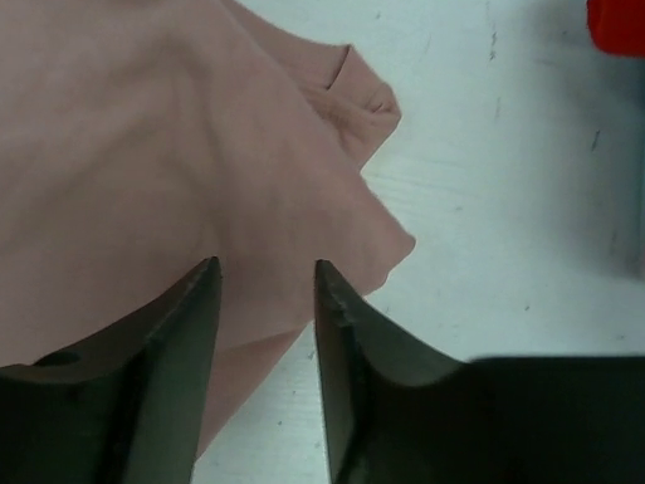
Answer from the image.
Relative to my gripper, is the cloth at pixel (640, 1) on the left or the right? Right
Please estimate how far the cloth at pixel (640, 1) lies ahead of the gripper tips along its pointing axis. 12.0 cm
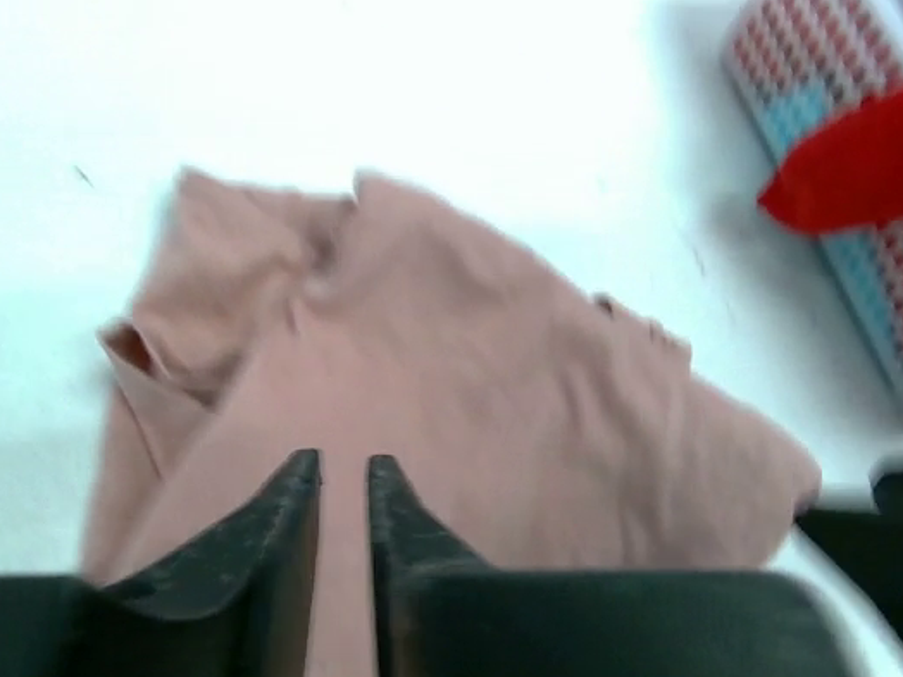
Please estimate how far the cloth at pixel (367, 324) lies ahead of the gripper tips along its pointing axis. 10.0 cm
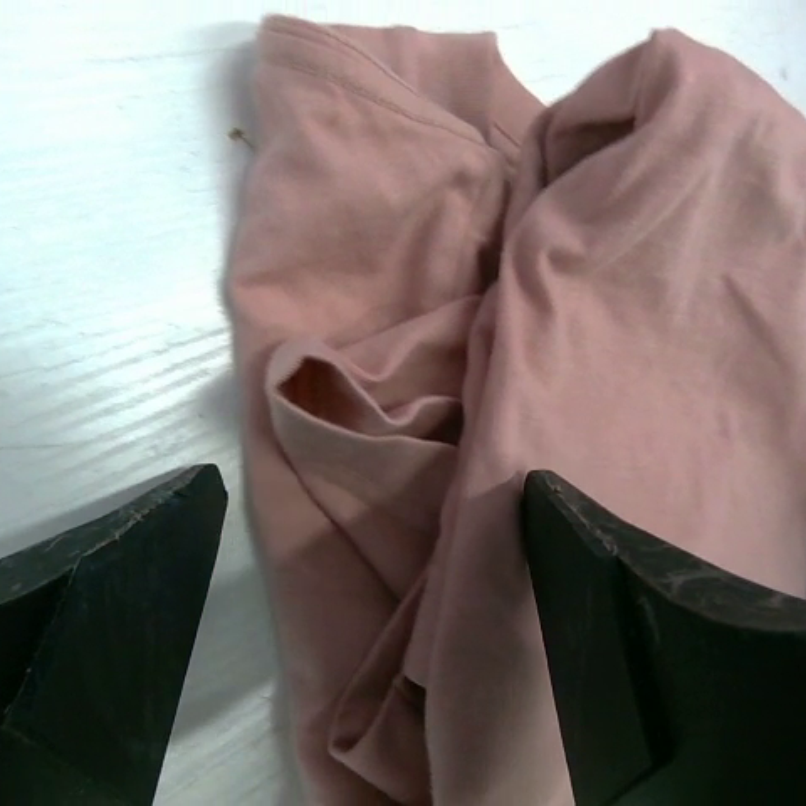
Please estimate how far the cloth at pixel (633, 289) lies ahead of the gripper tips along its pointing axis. 5.4 cm
